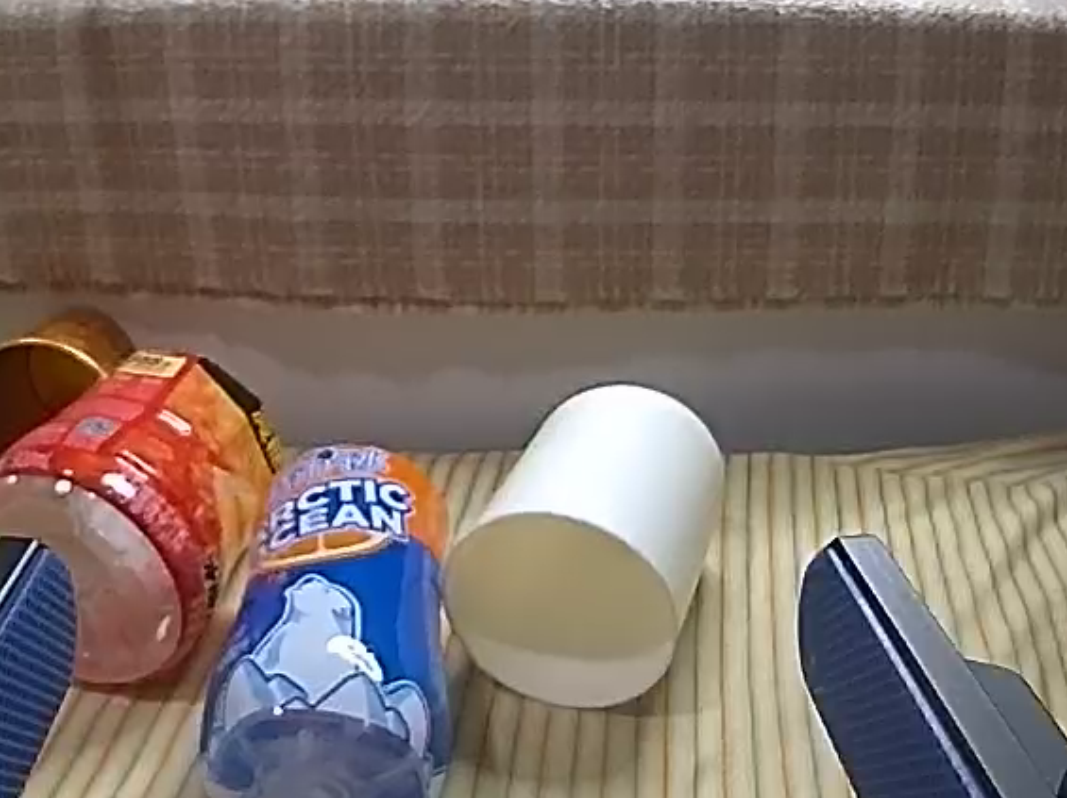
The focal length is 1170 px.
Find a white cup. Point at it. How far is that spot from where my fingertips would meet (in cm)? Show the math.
Where the fingertips would meet: pixel (449, 561), depth: about 12.9 cm
White cup: pixel (571, 576), depth: about 32.3 cm
Ahead = object depth - fingertip depth = 32.3 - 12.9 = 19.4 cm
Right of the fingertips: about 3.7 cm
Down from the fingertips: about 5.9 cm
Straight-line distance = sqrt(ahead^2 + right^2 + down^2) = sqrt(19.4^2 + 3.7^2 + 5.9^2) = 20.6 cm
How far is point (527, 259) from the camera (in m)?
0.470
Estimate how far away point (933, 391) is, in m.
0.479
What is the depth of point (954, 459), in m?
0.446
